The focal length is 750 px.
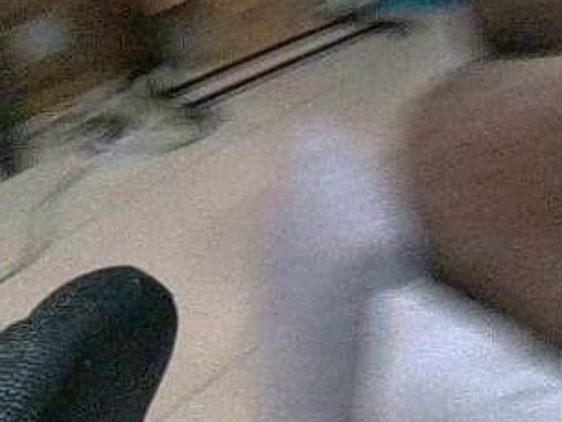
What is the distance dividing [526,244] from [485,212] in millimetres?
49

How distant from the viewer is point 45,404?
0.222 feet

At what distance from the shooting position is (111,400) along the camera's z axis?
0.264ft

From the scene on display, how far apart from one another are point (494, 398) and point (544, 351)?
0.215ft

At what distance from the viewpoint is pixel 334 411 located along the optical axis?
1.971ft

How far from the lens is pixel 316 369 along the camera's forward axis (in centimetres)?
59.7

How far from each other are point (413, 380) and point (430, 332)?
33mm

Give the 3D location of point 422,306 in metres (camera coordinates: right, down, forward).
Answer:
(0.097, 0.065, 0.502)

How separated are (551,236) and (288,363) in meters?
0.246

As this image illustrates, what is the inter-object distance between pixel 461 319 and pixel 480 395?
2.39 inches

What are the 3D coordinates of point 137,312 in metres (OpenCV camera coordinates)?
(-0.017, 0.012, 0.091)

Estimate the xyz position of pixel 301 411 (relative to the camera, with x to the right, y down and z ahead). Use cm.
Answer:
(1.8, 16.9, 62.7)

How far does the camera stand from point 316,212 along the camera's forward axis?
601 millimetres

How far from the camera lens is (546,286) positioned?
47.0 centimetres

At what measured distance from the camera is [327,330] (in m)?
0.577

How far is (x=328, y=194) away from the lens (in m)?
0.605

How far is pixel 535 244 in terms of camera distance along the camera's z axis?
0.492 m
